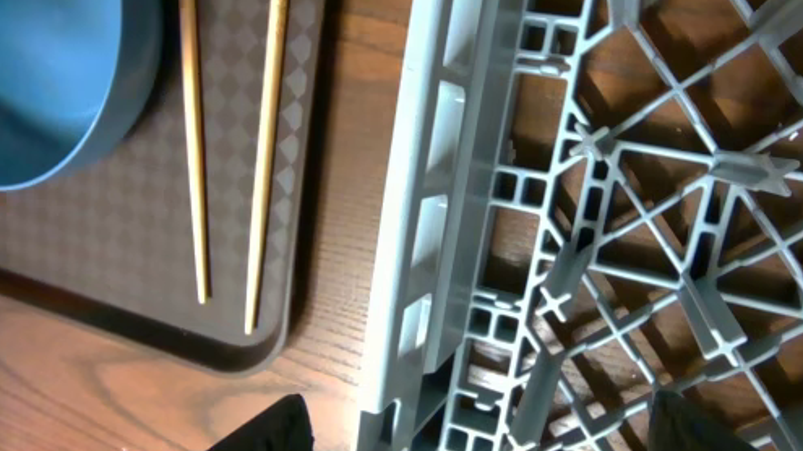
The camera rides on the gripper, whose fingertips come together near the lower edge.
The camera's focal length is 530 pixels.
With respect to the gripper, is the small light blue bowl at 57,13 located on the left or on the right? The small light blue bowl at 57,13? left.
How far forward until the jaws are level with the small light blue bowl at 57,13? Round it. The small light blue bowl at 57,13 is 27 cm ahead.
